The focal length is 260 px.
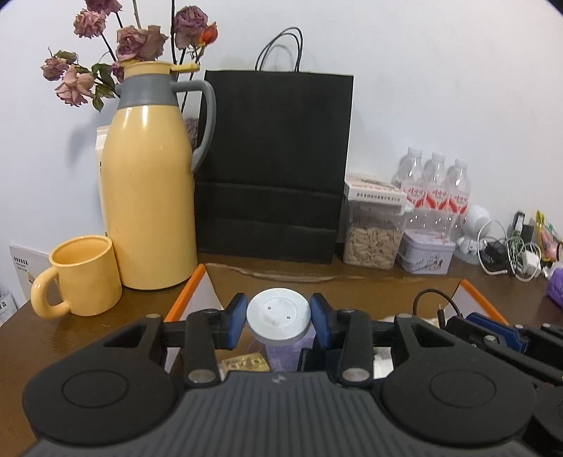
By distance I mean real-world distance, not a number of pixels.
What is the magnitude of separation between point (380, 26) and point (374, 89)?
0.512 feet

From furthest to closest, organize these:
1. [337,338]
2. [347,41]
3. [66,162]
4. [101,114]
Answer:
[66,162], [101,114], [347,41], [337,338]

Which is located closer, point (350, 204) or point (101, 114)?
point (350, 204)

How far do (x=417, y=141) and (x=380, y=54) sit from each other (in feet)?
0.667

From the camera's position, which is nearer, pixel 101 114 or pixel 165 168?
pixel 165 168

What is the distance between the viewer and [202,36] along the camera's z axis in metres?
0.251

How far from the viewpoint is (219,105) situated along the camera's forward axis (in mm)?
394

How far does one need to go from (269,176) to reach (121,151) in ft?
0.767

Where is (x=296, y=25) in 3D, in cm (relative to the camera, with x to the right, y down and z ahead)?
(3.5, -42.8, 41.0)

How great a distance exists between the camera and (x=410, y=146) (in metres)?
0.489

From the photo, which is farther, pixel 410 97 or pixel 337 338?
pixel 410 97

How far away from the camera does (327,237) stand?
44.1 cm

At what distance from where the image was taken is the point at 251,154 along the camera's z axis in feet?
1.359

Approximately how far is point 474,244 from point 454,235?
6.3 centimetres

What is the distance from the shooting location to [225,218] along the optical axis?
1.467 feet

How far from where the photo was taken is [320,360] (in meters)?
0.160

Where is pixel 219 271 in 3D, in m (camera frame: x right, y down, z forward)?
(-0.066, 0.040, 0.279)

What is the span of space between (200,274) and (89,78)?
0.368m

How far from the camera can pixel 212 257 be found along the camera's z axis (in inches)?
17.78

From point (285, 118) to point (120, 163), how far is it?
0.256 meters

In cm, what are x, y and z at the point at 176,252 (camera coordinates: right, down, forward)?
(-14.2, 2.4, 34.1)

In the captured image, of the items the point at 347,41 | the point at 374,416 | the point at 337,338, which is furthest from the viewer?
the point at 347,41

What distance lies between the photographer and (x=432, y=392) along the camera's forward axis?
0.046 metres
